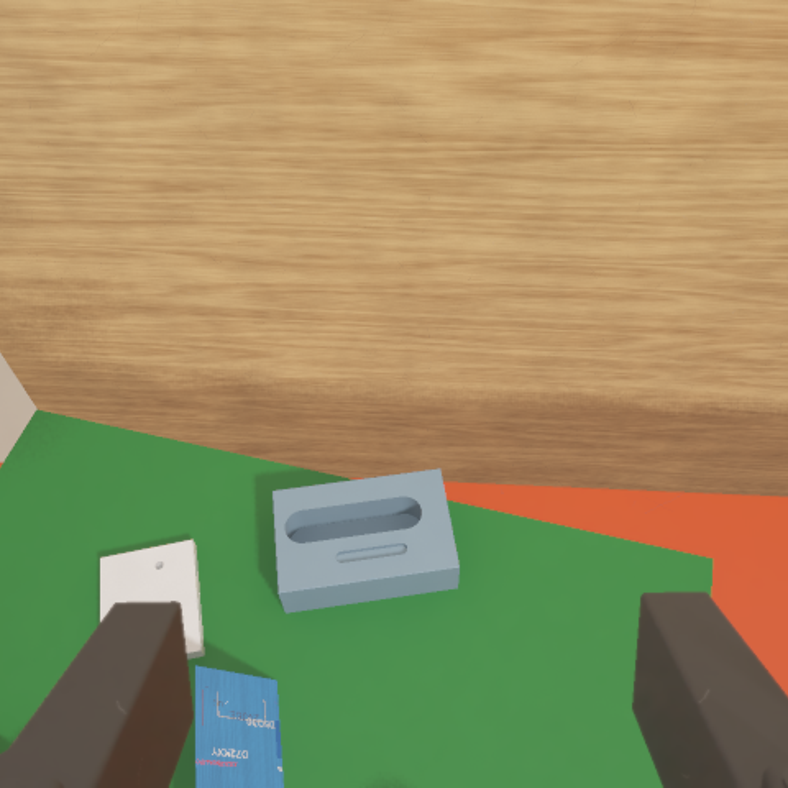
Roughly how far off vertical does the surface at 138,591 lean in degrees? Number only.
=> 90
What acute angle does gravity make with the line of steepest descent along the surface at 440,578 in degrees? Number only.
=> 0
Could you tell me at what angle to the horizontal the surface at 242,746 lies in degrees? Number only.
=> 51
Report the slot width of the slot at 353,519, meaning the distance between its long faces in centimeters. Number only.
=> 2.1
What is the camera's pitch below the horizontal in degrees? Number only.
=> 54
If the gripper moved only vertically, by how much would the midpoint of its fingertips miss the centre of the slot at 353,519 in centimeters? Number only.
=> 18.0
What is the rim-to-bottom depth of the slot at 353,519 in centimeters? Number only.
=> 2.1
